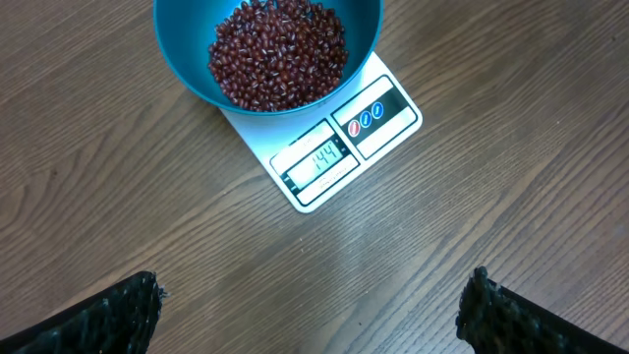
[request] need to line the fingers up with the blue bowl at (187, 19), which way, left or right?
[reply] Left
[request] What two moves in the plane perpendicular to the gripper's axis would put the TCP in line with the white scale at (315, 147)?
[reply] Right by 0.1 centimeters; down by 3.4 centimeters
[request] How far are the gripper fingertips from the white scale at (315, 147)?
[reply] 21.6 centimeters
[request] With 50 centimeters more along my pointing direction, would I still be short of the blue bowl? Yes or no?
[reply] No
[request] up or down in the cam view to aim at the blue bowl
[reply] Up
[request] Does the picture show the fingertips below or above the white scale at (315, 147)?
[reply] Below
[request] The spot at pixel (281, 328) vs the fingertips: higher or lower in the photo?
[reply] Lower
